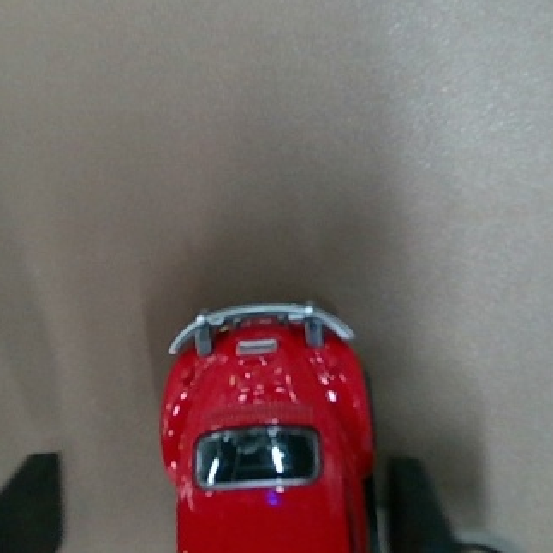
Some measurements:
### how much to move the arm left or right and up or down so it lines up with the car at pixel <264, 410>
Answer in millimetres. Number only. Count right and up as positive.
(9, 32)

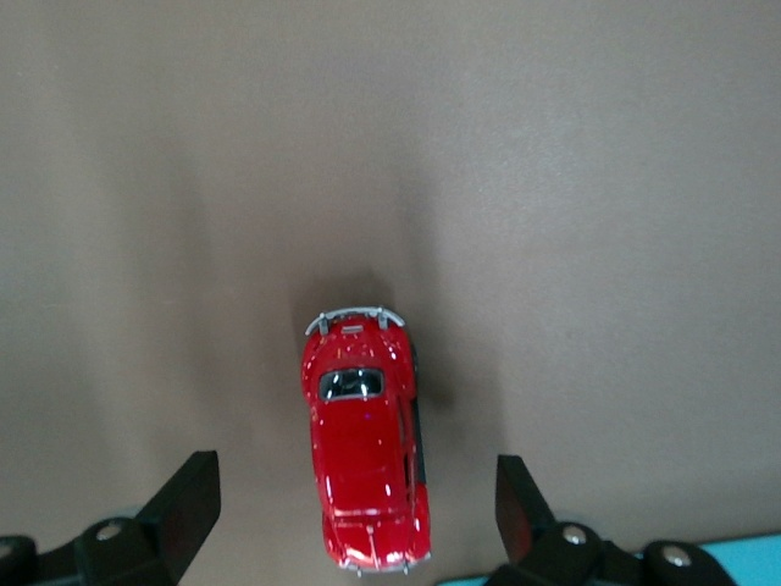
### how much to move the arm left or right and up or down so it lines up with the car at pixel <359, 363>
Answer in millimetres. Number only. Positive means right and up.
(-2, 33)

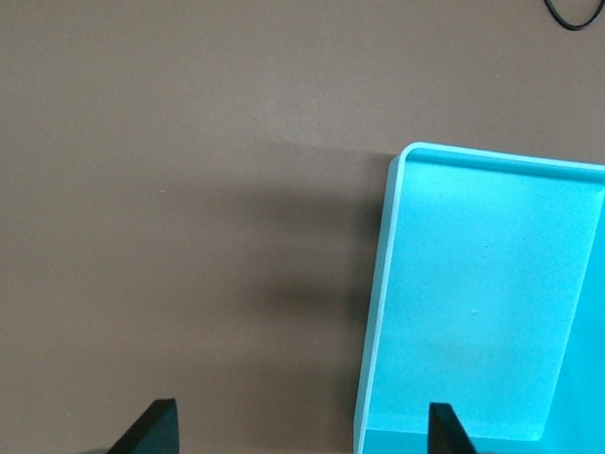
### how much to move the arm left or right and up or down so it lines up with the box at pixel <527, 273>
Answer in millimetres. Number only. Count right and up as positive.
(214, 11)

